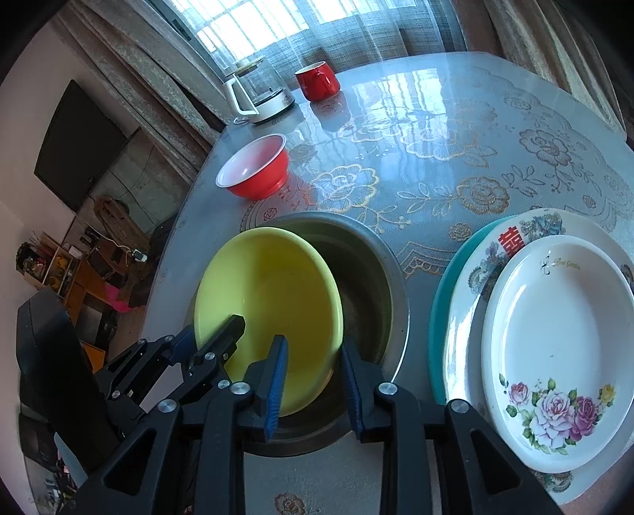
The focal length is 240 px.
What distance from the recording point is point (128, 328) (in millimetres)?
1762

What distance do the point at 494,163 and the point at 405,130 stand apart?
137mm

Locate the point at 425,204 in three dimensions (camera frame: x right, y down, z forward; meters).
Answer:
(0.110, -0.070, 0.209)

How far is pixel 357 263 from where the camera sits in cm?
16.8

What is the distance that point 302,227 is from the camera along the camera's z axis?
0.19 metres

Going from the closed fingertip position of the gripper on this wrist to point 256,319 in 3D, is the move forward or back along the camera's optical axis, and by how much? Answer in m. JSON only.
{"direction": "forward", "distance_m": 0.044}

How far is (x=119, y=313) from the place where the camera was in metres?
2.00

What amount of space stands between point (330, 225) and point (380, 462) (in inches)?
6.81

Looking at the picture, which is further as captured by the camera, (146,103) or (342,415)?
(146,103)

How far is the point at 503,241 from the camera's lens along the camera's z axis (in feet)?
0.40

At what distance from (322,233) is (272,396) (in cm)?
13.2

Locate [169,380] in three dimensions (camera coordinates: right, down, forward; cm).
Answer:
(-17.5, 12.7, 24.1)

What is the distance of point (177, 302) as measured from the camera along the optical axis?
301 millimetres

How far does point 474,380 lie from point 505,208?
167mm

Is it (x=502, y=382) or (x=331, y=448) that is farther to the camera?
(x=331, y=448)

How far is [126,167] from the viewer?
1069mm

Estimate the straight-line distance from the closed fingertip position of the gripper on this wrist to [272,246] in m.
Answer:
0.07

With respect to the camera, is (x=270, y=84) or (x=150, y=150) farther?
(x=150, y=150)

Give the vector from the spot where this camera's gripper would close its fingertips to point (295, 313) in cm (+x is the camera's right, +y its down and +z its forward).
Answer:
(-1.1, -1.3, 2.4)

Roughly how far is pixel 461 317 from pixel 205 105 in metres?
1.09

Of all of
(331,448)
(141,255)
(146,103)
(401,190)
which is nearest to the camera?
(331,448)

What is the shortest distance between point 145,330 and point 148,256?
4.725 feet

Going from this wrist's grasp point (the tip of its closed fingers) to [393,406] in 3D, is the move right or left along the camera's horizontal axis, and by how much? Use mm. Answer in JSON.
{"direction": "right", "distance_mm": 25}

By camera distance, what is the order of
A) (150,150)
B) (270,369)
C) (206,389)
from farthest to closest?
(150,150) → (206,389) → (270,369)

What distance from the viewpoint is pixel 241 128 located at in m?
0.58

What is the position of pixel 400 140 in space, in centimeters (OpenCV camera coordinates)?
(11.8, -18.0, 27.1)

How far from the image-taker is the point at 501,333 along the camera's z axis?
10.7 cm
